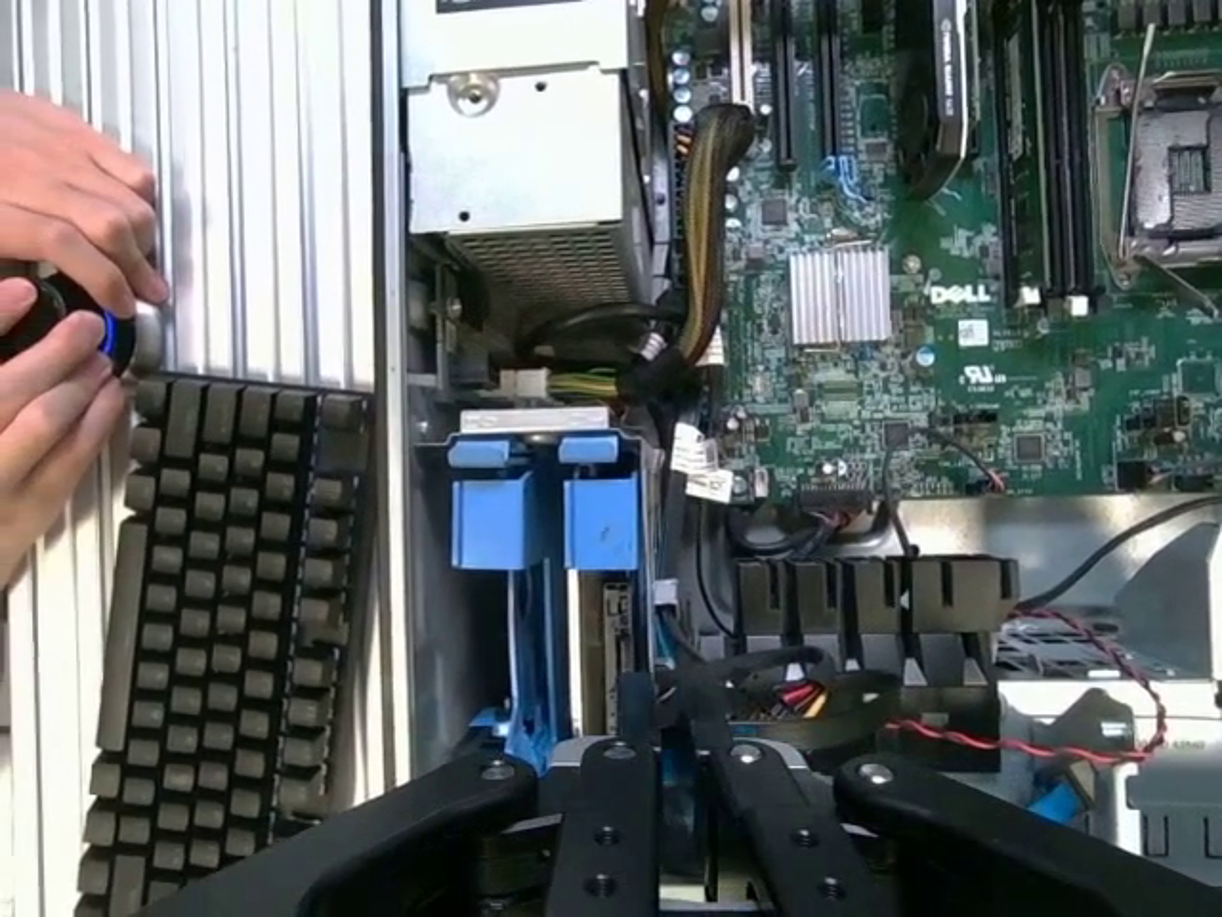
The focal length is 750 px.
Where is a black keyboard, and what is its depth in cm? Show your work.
Location: (243, 545)
Endpoints: (108, 641), (341, 668)
Apparent size = sqrt((341 - 108)^2 + (668 - 641)^2) = 235 px
Actual size: about 12.1 cm
Distance from the camera = focal length * actual size / apparent size = 750 * 12.1 / 235 = 38.6 cm
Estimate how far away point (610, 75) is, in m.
0.21
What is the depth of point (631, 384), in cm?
29.1
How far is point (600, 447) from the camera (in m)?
0.22
